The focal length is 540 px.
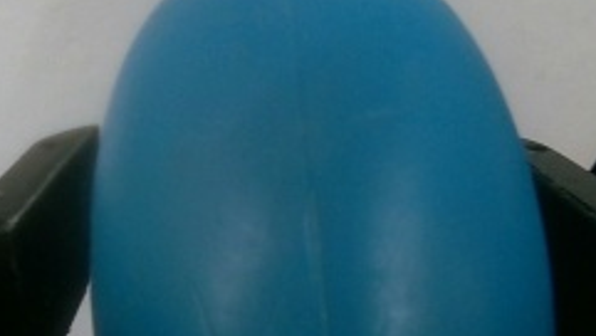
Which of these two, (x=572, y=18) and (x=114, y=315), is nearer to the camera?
(x=114, y=315)

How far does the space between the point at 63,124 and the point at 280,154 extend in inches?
6.60

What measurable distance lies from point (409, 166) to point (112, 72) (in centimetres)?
16.2

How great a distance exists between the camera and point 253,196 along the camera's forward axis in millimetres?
70

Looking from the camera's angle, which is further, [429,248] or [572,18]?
[572,18]

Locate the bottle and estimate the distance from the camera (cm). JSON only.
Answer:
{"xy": [320, 181], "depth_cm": 7.1}

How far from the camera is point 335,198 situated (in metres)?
0.071

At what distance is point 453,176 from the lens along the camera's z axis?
75mm

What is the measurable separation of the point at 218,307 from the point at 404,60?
44 mm

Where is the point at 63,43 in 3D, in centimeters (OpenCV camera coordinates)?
(-9.2, -4.9, 19.9)

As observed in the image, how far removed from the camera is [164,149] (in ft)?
0.241

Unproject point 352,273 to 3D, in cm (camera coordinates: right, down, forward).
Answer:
(0.6, 1.3, 6.7)

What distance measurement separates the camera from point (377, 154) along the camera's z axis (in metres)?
0.073

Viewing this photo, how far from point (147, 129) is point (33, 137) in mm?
162

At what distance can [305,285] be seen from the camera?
0.218 feet

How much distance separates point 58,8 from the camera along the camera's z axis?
0.194 meters

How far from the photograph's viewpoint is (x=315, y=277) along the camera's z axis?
6.7 centimetres
